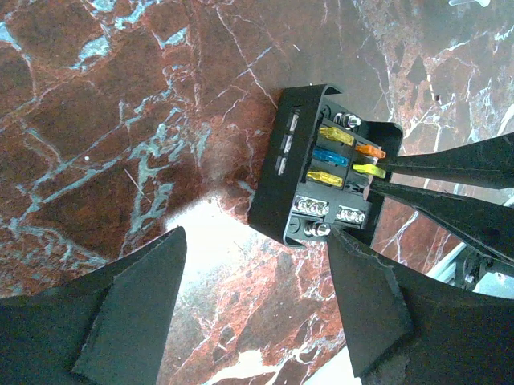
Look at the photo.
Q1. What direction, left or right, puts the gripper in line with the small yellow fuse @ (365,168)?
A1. right

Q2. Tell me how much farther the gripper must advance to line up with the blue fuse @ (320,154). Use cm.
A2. 4.5 centimeters

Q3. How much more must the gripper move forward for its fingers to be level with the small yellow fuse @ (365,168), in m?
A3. 0.051 meters

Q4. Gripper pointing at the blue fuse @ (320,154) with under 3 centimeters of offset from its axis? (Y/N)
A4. N

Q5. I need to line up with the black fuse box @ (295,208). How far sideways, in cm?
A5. right: 2.6 centimeters

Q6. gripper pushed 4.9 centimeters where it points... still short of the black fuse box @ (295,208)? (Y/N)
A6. N

